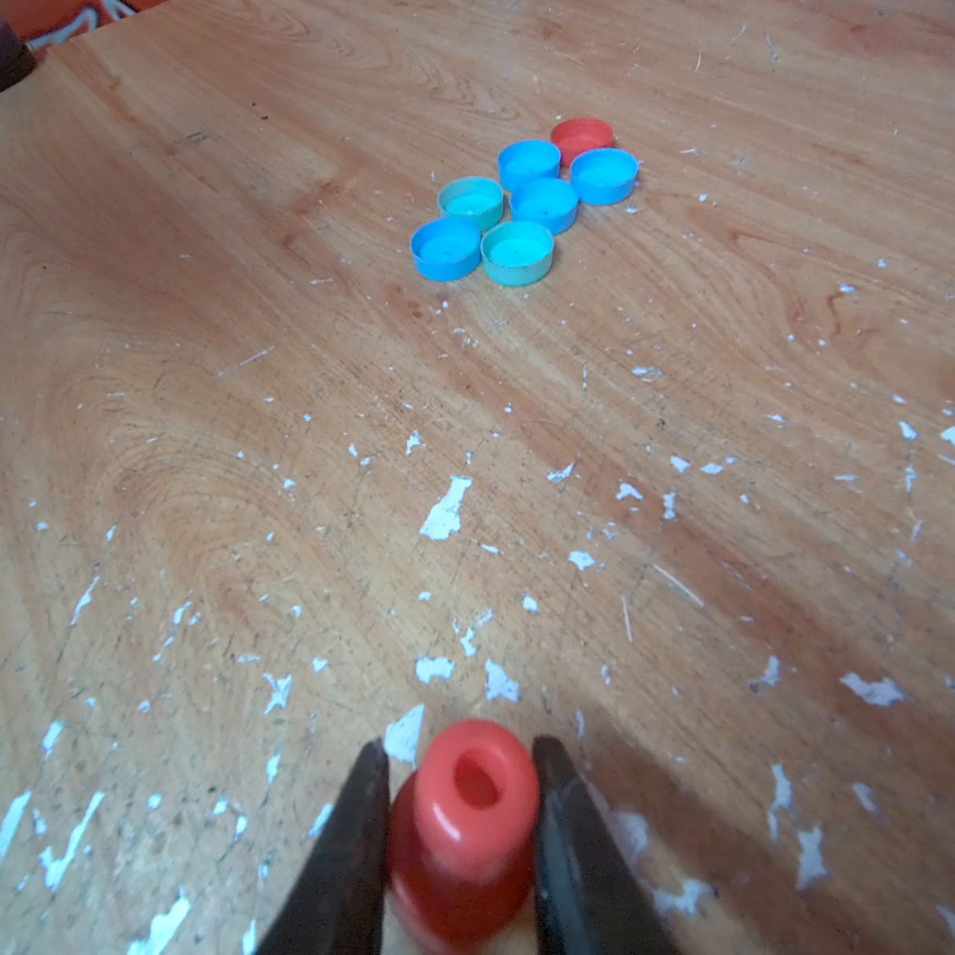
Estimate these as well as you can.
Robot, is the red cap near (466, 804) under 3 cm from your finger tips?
yes
